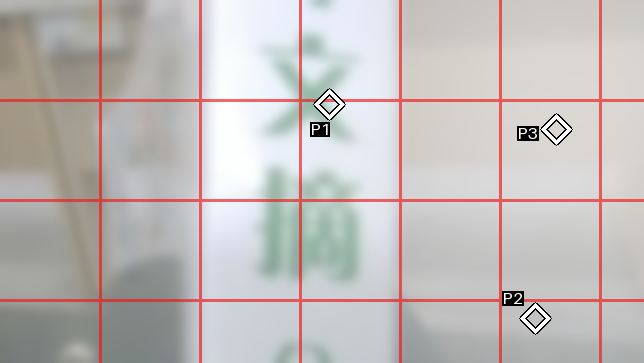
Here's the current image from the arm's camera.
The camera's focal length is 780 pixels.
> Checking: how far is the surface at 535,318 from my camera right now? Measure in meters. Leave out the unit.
1.64
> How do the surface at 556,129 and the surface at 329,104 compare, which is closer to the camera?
surface at 329,104
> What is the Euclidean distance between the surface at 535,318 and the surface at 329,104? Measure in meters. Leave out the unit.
1.65
